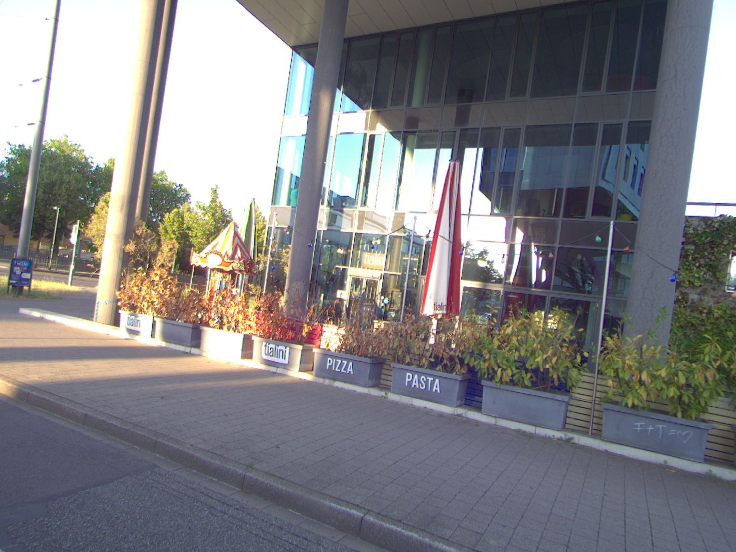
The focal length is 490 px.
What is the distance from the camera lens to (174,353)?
8586 millimetres

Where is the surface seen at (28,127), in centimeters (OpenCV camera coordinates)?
(-1201, -505, 1699)

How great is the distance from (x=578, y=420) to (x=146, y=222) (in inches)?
473

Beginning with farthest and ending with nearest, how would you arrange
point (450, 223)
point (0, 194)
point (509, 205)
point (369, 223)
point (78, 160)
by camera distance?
point (78, 160), point (0, 194), point (369, 223), point (509, 205), point (450, 223)

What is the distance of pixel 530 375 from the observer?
6.33 m

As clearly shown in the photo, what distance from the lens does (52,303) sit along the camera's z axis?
15.6m

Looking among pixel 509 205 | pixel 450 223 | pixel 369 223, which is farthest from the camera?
pixel 369 223

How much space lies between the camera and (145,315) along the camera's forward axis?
33.1 feet

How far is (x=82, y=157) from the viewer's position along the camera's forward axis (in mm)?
68043

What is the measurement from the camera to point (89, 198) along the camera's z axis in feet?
209

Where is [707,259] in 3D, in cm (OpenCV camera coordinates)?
(1140, -52, 1703)

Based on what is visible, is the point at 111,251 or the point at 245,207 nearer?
the point at 111,251

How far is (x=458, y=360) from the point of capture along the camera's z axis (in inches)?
258

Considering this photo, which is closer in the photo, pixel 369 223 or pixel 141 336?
pixel 141 336

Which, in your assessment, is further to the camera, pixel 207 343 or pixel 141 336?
pixel 141 336

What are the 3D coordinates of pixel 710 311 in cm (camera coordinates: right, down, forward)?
(1136, 117, 1678)

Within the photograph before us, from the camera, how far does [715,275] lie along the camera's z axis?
16.9 metres

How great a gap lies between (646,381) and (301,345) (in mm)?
4897

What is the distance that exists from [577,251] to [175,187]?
2893 inches

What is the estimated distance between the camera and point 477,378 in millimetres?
6894

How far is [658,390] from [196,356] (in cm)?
695

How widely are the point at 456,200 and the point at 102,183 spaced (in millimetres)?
68965

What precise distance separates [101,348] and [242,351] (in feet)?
8.08
